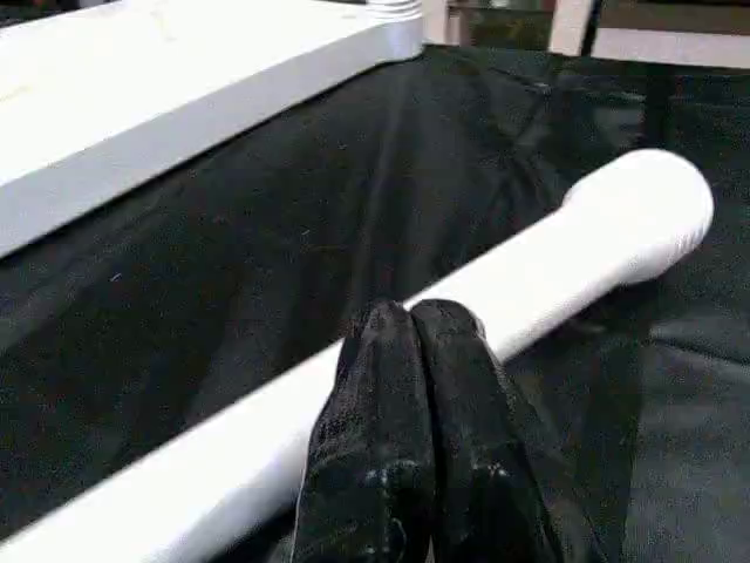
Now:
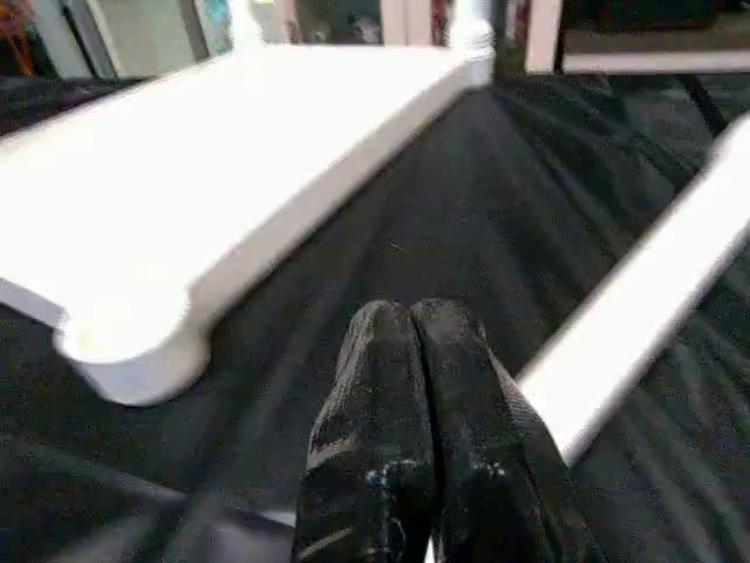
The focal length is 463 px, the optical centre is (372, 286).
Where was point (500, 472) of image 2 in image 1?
on the gripper
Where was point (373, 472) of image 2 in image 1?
on the gripper
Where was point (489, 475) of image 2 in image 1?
on the gripper
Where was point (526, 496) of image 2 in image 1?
on the gripper
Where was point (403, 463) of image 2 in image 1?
on the gripper
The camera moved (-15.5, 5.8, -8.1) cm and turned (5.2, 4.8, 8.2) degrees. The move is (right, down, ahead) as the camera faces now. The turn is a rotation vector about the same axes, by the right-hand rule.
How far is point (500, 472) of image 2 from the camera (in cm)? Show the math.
Match in image 1: it moves with the camera, so can't triangulate
Estimated depth ≈ 7.1 cm
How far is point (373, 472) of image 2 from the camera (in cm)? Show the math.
Match in image 1: it moves with the camera, so can't triangulate
Estimated depth ≈ 6.9 cm
